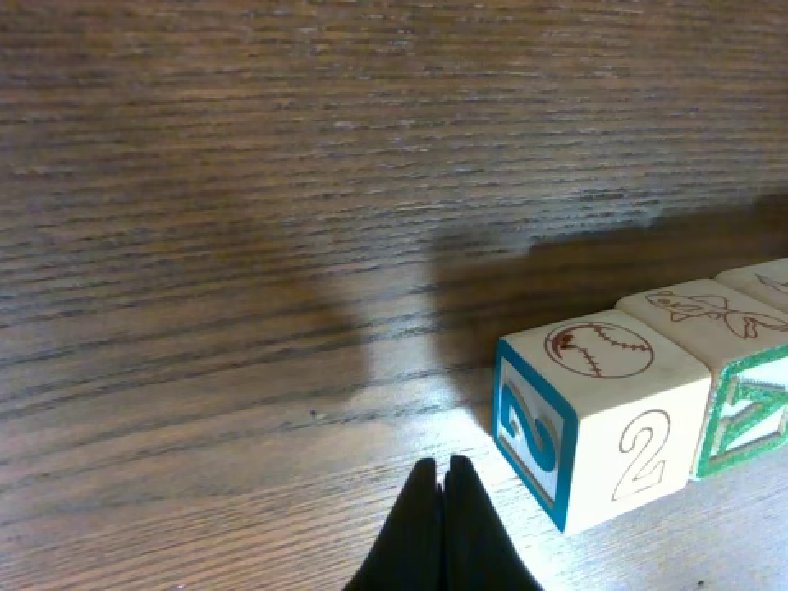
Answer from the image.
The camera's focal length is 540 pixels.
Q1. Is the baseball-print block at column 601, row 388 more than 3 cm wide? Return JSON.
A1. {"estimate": true}

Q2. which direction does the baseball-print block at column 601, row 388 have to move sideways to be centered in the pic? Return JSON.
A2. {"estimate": "left"}

